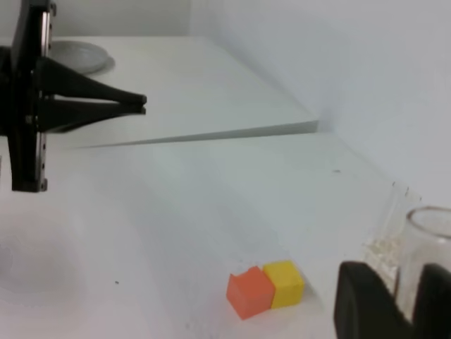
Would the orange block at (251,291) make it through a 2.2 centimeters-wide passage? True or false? false
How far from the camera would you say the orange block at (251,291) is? 45.5 centimeters
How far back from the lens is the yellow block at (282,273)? 48.1 centimeters
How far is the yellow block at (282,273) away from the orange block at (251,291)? 4.8 centimeters
